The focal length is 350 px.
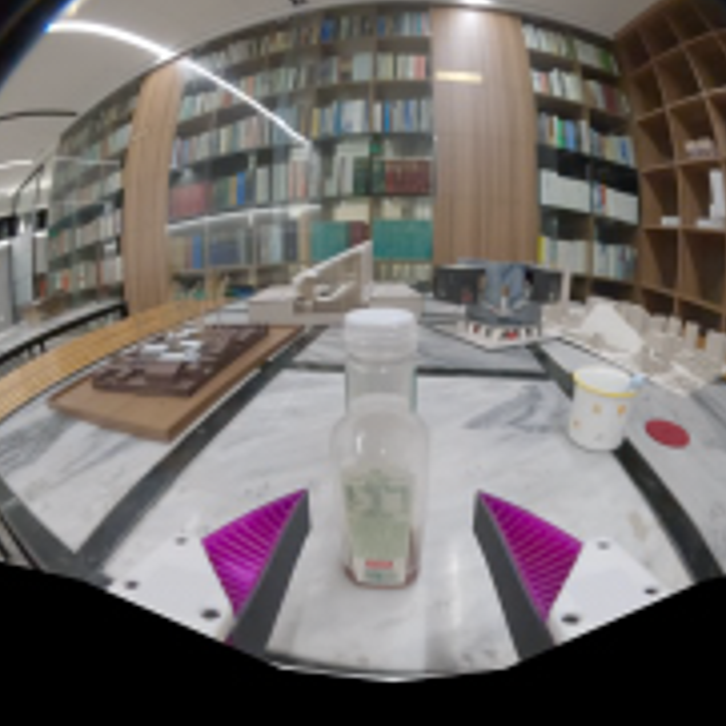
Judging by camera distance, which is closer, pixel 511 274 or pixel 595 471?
pixel 595 471

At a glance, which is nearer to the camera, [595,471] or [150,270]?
[595,471]

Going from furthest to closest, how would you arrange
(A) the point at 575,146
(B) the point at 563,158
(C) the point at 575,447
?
(B) the point at 563,158 > (A) the point at 575,146 > (C) the point at 575,447

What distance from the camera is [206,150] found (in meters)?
2.339

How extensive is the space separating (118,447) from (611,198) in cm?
306.2

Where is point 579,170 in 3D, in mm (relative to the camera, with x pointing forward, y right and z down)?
(2329, 1890, -1745)

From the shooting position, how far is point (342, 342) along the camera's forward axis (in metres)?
0.896

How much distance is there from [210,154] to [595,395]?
10.203ft

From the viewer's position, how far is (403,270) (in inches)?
96.72

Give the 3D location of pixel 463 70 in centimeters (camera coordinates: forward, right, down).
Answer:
(183.1, 68.3, -220.1)

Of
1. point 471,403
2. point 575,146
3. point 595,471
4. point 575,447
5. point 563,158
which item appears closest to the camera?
point 595,471

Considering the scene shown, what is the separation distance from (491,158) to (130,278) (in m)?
3.349

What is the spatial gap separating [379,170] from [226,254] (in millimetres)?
1362

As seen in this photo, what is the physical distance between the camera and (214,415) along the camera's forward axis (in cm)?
51.9

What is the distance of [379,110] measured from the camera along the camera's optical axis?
6.794 feet

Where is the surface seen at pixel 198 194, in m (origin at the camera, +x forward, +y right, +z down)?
(2.481, -1.424, -1.412)

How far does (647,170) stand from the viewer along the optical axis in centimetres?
166.2

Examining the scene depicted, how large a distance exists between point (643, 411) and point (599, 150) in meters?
2.585

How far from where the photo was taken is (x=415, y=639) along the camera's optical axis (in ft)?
0.609

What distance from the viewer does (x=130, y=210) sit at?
259.8 centimetres

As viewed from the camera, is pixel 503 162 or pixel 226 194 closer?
pixel 503 162

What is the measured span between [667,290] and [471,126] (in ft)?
6.242

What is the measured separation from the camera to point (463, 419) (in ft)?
1.629
